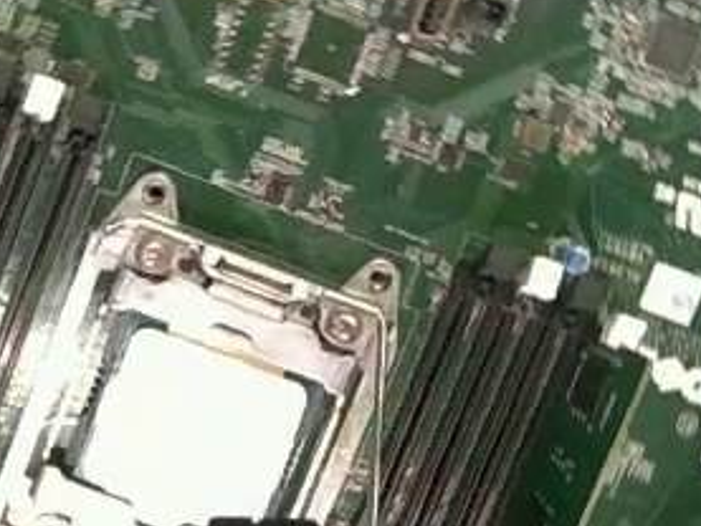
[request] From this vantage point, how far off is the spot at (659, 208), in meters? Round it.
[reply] 0.25 meters.
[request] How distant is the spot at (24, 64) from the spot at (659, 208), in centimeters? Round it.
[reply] 15 centimeters.
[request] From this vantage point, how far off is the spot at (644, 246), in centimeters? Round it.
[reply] 25 centimeters.
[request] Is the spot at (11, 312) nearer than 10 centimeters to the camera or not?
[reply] No.
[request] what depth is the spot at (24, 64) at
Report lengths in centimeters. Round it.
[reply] 22 centimeters.
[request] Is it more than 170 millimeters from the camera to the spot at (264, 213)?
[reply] Yes.
